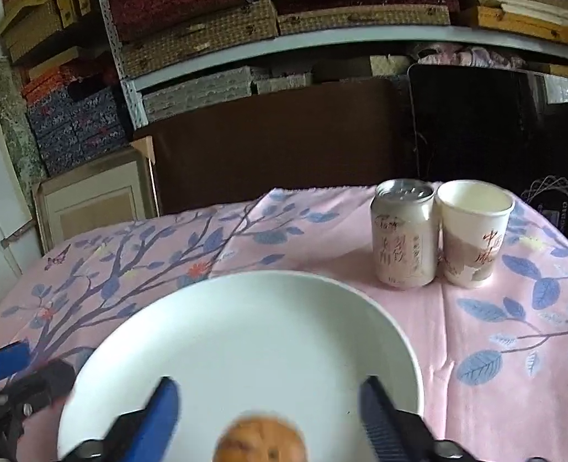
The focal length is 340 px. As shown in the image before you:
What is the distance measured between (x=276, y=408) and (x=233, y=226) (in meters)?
0.299

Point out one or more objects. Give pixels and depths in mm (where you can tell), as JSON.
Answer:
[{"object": "tan fruit", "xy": [260, 457]}, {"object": "paper cup", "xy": [473, 231], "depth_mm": 251}, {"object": "drink can", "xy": [404, 234], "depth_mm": 276}, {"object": "plate", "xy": [247, 327], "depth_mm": 280}]

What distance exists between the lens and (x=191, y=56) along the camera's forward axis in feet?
3.204

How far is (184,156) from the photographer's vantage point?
1122 mm

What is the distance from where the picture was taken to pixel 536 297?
0.792 feet

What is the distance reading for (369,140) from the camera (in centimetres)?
100.1

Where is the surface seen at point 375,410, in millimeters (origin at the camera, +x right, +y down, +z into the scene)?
(31, 57, 96)

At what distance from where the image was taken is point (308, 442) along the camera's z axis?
0.181 meters

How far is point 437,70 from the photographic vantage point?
0.807 m

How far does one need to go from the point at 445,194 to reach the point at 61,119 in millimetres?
1502

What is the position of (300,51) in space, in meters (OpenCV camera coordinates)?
(0.061, -0.633, 1.070)

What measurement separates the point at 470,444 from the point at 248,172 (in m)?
1.030

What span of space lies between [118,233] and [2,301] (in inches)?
9.96

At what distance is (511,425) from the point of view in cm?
15.3

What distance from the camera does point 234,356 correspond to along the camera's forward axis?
257mm

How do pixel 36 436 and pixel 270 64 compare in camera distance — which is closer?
pixel 36 436

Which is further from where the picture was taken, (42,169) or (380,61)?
(42,169)

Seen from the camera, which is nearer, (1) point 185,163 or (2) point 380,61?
(2) point 380,61
